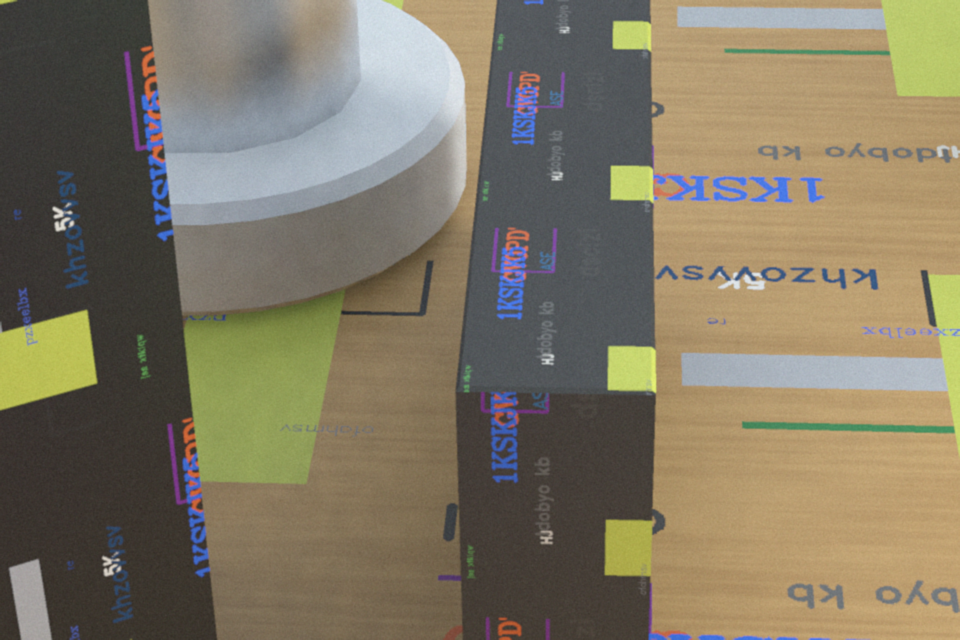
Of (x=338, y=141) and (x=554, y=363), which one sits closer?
(x=554, y=363)

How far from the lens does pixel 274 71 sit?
62.3 cm

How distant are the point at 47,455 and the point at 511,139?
0.439 ft

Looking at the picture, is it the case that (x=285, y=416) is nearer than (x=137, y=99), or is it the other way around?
(x=137, y=99)

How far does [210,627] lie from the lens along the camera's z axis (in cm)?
47.7

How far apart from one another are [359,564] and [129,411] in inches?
4.55

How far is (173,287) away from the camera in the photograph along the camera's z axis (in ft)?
1.413

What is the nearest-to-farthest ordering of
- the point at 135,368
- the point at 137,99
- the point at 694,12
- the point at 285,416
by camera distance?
the point at 137,99 → the point at 135,368 → the point at 285,416 → the point at 694,12

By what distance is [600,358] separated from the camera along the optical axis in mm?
446

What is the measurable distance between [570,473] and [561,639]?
4.2 centimetres

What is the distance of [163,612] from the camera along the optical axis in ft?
1.540

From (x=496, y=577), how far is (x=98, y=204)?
0.368 ft

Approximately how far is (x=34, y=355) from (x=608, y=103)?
16.0 centimetres

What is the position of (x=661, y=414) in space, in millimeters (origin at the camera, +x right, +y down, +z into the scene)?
(45, 24, 588)

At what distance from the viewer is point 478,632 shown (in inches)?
18.61

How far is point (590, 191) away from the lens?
497 mm

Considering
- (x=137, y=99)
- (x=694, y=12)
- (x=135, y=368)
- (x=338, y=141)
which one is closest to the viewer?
(x=137, y=99)

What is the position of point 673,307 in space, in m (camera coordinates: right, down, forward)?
(0.052, -0.003, 0.628)

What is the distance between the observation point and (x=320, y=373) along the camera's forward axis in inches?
23.84

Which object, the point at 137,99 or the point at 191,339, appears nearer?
the point at 137,99

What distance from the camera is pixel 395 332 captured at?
62.0 cm

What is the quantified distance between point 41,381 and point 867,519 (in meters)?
0.214

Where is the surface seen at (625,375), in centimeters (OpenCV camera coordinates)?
(2.7, 1.0, 44.1)
